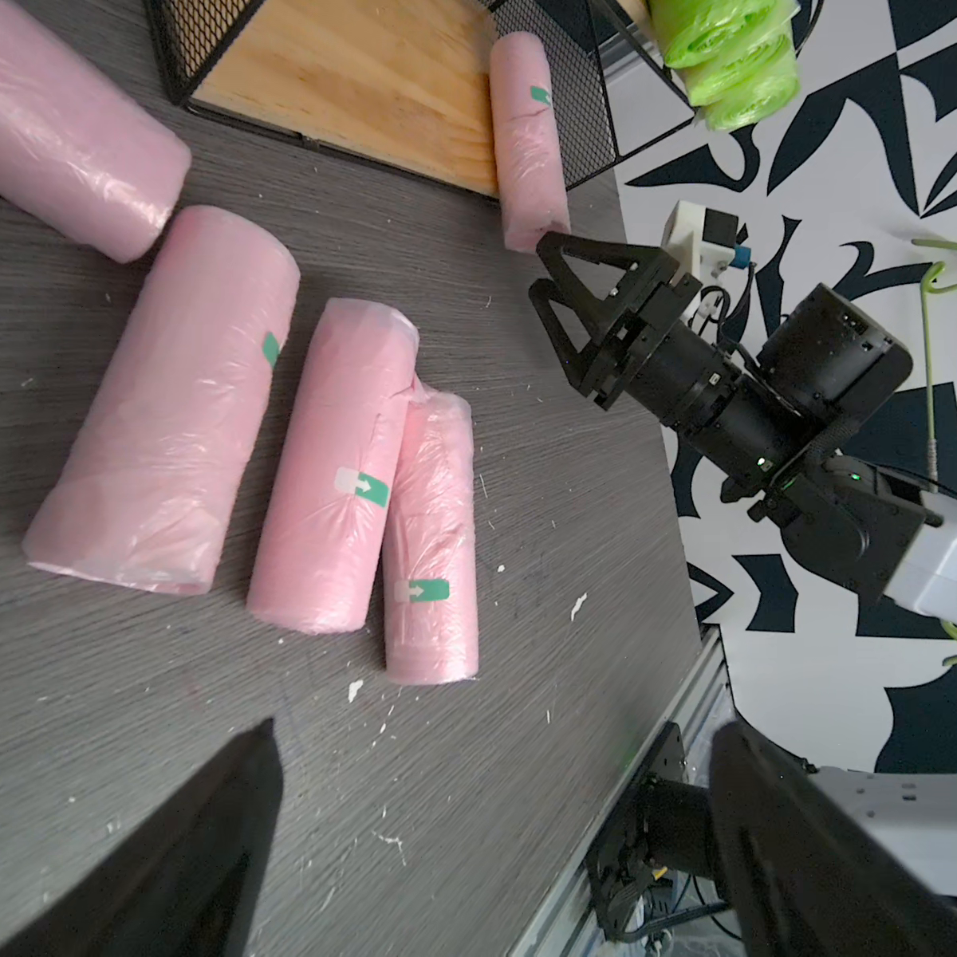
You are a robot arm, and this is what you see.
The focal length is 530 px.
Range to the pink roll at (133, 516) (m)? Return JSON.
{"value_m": 0.16}
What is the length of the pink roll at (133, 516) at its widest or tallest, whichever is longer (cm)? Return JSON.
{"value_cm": 13}
